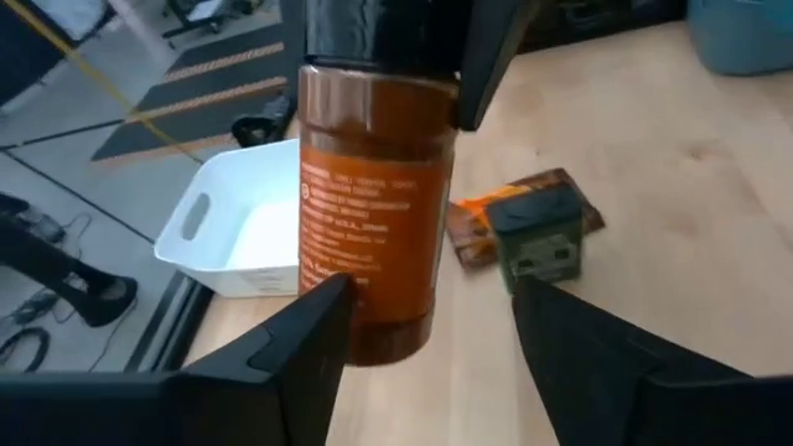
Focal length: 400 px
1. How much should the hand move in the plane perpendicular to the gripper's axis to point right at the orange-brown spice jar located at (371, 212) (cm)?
1.7 cm to the left and 2.5 cm up should do it.
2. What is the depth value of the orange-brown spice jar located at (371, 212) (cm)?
Maybe 10.0 cm.
